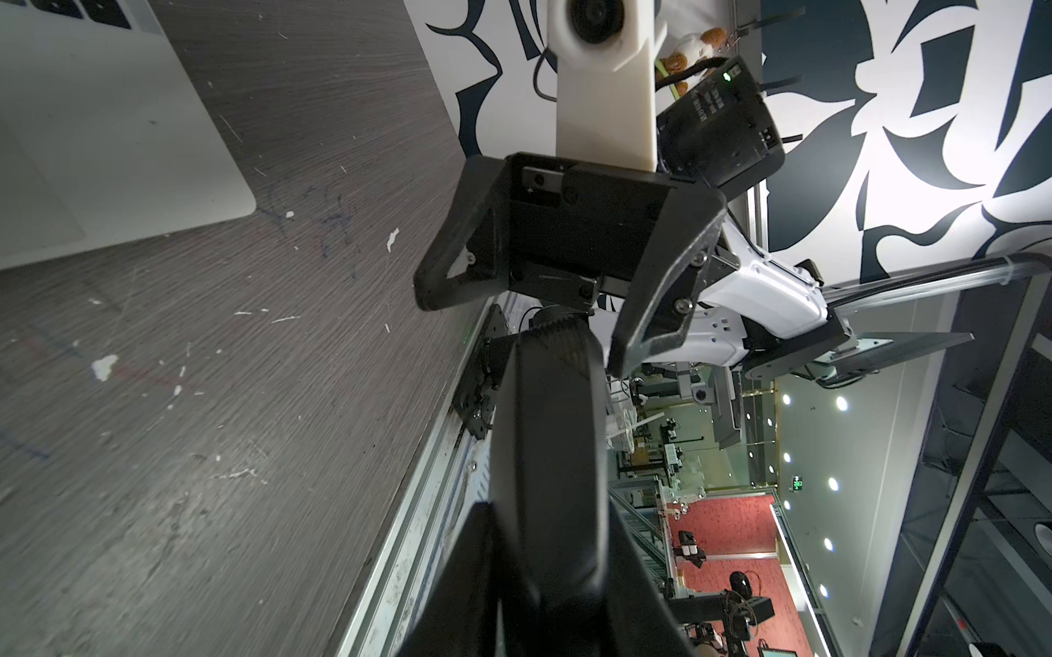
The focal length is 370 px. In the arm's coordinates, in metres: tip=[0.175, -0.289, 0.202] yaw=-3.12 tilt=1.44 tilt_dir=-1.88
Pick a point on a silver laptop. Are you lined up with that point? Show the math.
Silver laptop: at (118, 167)
Going straight down, the gripper lands at: (99, 579)
Error right in the picture ~ -0.093 m (measured in the arm's xy plane; from this camera angle, the point appears right of the landing spot)
Error up in the picture ~ 0.137 m
Picture right, in the arm's axes = (cos(yaw), sin(yaw)) = (cos(-3.12), sin(-3.12)) = (-1.000, -0.022)
Picture up, in the arm's axes = (-sin(yaw), cos(yaw)) = (0.022, -1.000)
Move = error right * picture right + error up * picture up = -0.093 * (-1.000, -0.022) + 0.137 * (0.022, -1.000) = (0.096, -0.135) m
Goal = tip + move = (0.175, -0.289) + (0.096, -0.135) = (0.271, -0.424) m
Distance to move = sqrt(0.096**2 + (-0.135)**2) = 0.166 m
Lined up (within 0.02 m)? 0.166 >= 0.02, so no
